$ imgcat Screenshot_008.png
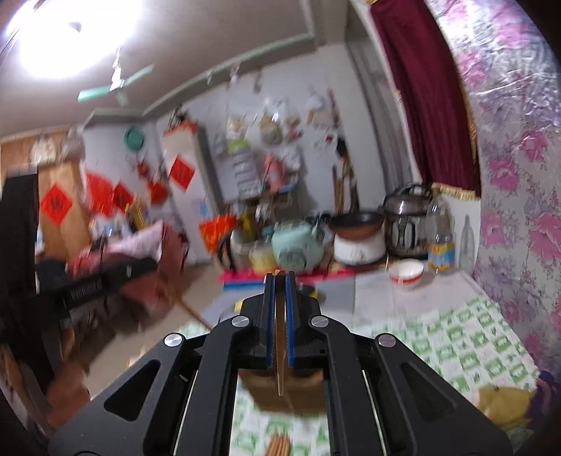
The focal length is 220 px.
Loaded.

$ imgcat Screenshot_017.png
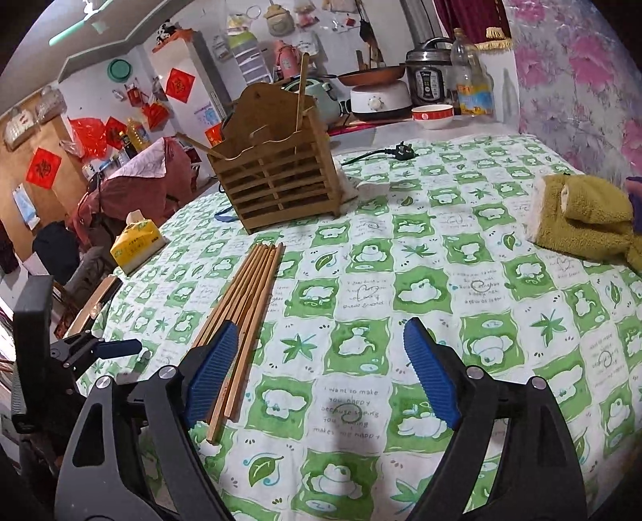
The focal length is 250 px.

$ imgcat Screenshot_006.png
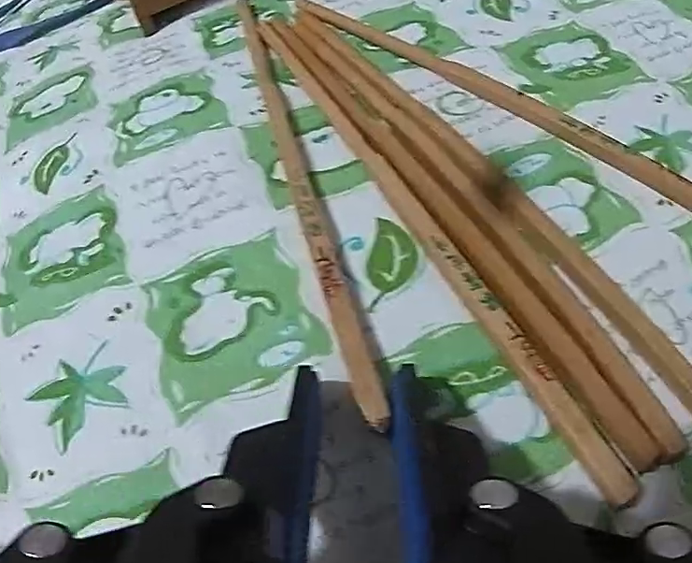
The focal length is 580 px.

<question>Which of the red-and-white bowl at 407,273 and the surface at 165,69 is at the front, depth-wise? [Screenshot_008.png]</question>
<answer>red-and-white bowl at 407,273</answer>
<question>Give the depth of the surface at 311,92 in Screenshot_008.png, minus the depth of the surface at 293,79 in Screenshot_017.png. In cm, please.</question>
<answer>41</answer>
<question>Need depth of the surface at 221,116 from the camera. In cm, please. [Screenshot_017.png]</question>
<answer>204</answer>
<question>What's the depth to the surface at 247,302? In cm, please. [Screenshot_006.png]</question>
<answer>15</answer>
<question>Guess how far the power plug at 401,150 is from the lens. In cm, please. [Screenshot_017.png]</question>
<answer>40</answer>
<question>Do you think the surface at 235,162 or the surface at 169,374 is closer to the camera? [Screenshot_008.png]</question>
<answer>surface at 169,374</answer>
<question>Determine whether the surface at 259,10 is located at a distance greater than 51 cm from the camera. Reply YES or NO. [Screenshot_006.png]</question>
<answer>NO</answer>
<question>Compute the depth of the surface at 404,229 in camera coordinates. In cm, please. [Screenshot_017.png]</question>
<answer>24</answer>
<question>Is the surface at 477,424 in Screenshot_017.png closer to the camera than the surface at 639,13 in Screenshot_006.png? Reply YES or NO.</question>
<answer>YES</answer>
